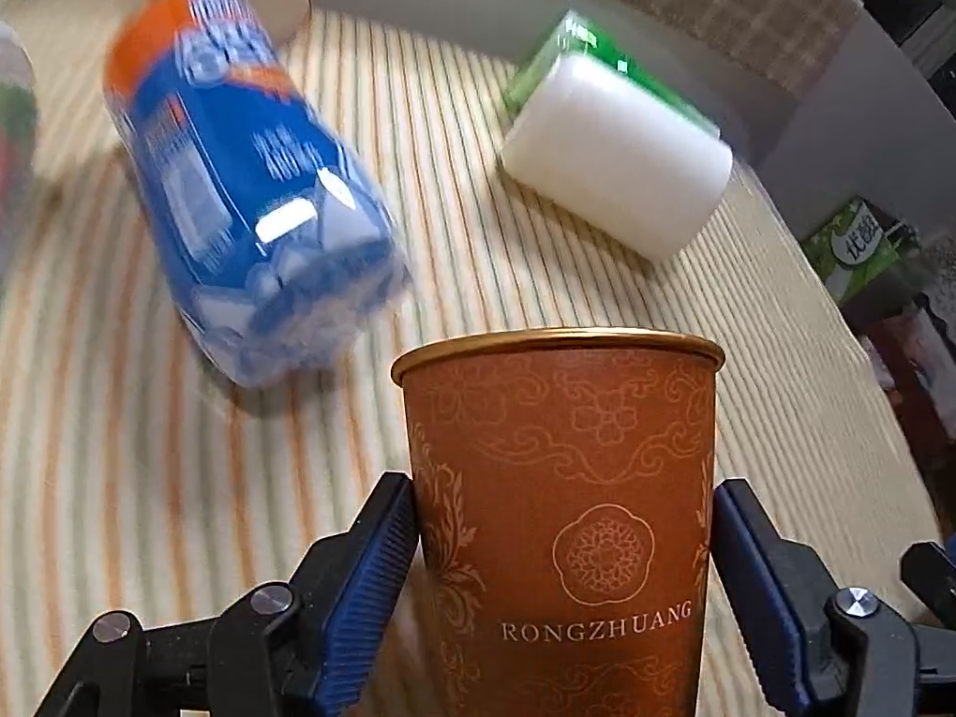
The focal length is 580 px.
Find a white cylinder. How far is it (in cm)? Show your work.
Location: (591, 143)
Endpoints: (526, 101), (710, 212)
Apparent span = √((710 − 526)² + (212 − 101)²) = 215 px
True span ≈ 9.8 cm
Depth = focal length × true span / apparent span = 580 × 9.8 / 215 = 26.4 cm
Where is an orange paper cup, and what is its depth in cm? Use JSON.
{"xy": [565, 448], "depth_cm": 8.9}
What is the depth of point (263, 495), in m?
0.140
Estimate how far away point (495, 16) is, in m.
0.365
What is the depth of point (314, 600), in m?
0.076
